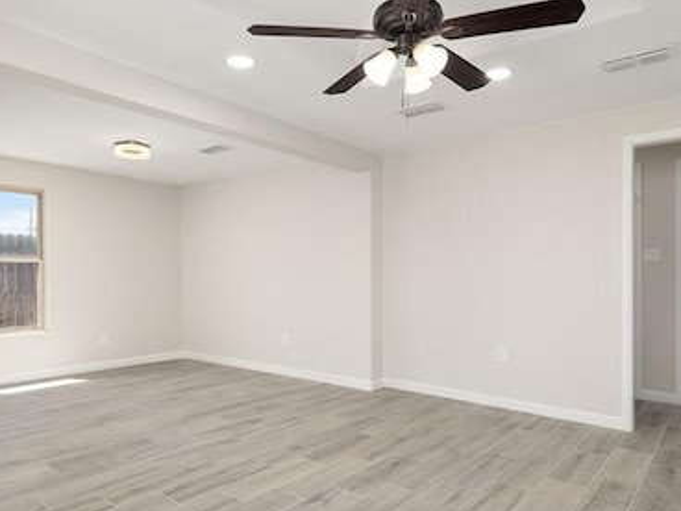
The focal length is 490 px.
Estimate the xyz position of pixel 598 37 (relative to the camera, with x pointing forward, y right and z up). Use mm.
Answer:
(2788, 1411, 1178)

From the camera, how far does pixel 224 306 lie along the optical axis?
6741 millimetres

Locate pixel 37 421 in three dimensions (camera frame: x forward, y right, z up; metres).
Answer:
(3.95, -2.49, -1.37)

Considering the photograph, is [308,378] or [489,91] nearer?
[489,91]

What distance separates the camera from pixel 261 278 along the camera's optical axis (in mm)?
6314

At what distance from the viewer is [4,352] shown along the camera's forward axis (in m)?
5.47

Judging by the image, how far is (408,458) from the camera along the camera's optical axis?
3.12 metres

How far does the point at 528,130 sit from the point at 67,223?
17.5ft

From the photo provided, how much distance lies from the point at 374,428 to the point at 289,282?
2.60 meters

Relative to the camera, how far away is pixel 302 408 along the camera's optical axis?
14.3 ft

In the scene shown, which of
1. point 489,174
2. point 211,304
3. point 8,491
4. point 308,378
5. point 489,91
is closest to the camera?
point 8,491

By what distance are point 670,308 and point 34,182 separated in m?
6.92

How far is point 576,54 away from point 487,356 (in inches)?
102

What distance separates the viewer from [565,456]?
10.3 feet

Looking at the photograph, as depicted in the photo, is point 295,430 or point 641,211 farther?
point 641,211

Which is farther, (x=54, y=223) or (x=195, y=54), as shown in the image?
(x=54, y=223)

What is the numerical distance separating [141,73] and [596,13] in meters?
2.64

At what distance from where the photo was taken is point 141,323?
681 cm

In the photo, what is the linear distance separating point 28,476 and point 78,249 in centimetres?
394

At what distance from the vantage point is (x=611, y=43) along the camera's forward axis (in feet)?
9.34

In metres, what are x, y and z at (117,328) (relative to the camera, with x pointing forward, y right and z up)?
(6.54, -3.00, -1.00)

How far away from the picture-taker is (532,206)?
4.32 meters

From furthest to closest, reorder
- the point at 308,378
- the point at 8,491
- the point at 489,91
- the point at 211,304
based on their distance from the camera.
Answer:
the point at 211,304 > the point at 308,378 > the point at 489,91 > the point at 8,491
